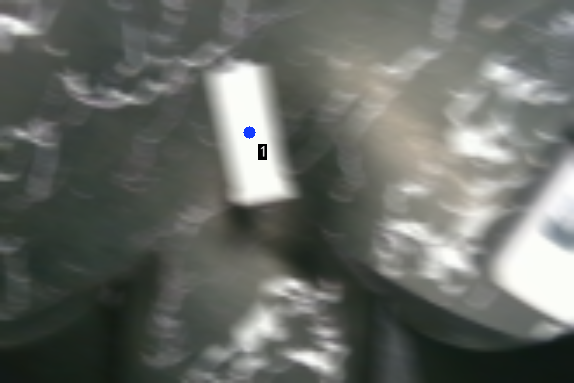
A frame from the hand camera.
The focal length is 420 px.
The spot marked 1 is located 7 centimeters from the end effector's fingertips.
